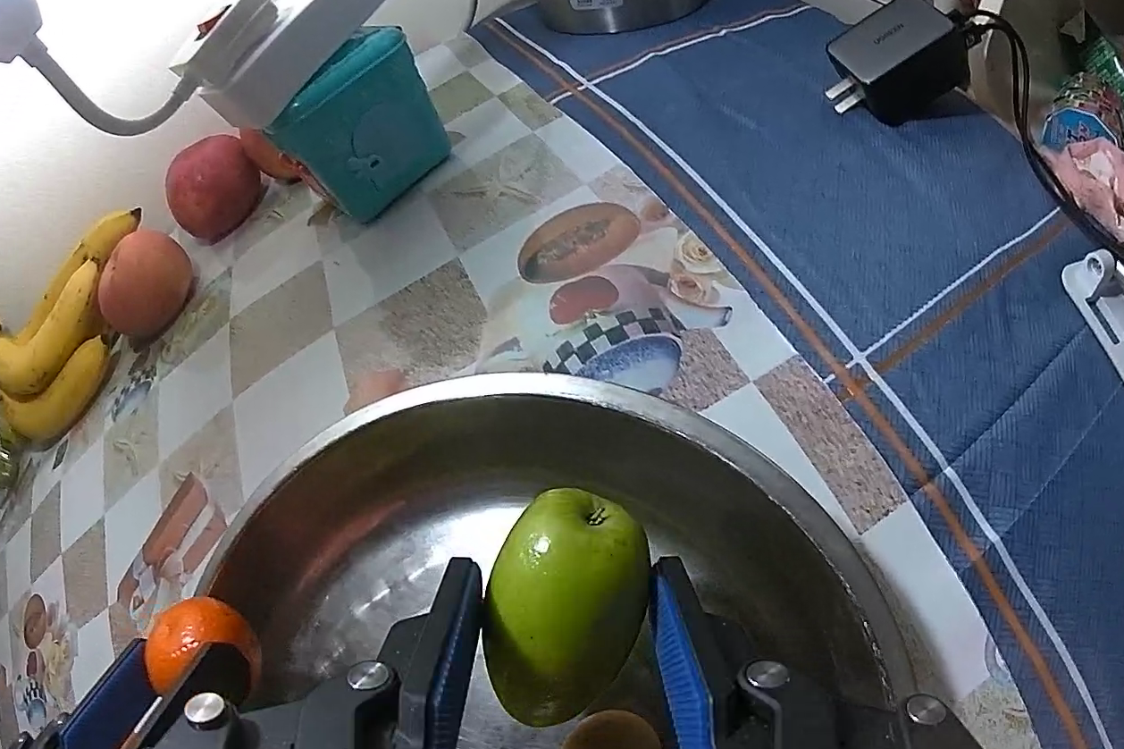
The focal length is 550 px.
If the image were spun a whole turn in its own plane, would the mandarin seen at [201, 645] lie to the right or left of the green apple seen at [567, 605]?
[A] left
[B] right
A

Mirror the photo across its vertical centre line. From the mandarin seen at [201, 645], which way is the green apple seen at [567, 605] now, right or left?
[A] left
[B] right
A

